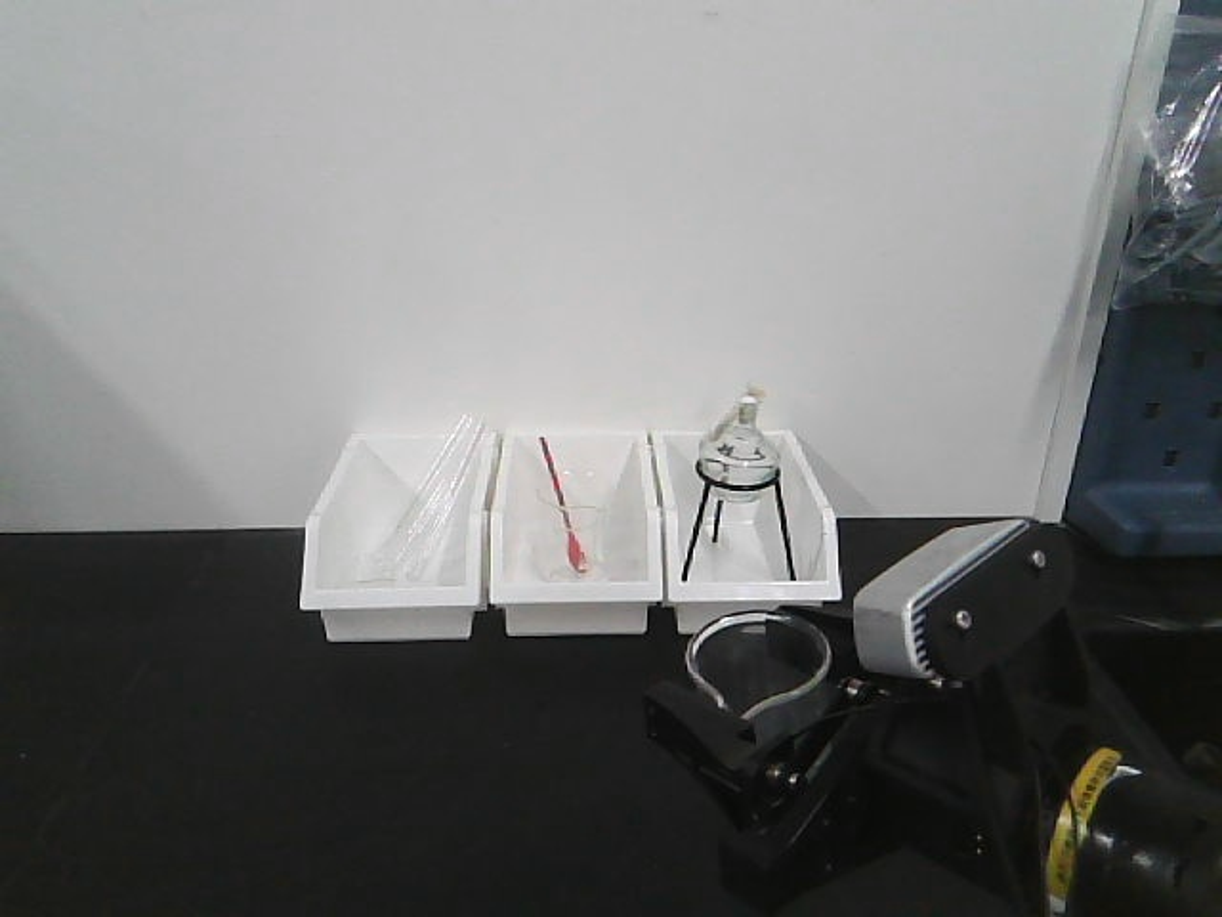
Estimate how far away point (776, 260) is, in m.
0.946
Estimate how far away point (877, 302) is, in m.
0.966
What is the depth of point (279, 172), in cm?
90.1
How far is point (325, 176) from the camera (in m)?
0.902
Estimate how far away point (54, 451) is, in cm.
100.1
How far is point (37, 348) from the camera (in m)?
0.951
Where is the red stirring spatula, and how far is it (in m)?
(579, 560), 0.960 m
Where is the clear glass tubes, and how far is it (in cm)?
(422, 556), 96.6 cm
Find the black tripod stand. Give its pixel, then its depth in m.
(778, 476), 0.964 m
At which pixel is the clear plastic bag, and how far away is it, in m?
(1173, 243), 0.859 m
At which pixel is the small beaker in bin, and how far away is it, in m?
(590, 526), 0.993 m
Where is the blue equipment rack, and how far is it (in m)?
(1154, 490), 1.028 m
